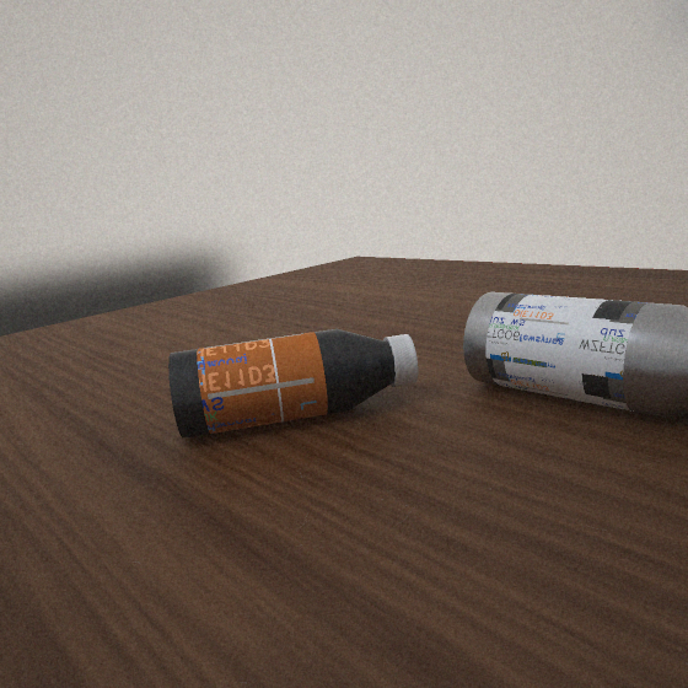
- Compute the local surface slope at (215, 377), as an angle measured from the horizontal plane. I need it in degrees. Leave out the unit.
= 57
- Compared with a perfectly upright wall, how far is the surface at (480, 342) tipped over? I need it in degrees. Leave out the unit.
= 12
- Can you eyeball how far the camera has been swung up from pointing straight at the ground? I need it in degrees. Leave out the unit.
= 74
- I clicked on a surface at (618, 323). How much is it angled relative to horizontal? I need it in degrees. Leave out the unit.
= 39
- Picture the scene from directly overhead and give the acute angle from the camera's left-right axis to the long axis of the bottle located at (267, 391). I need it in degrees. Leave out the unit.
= 11
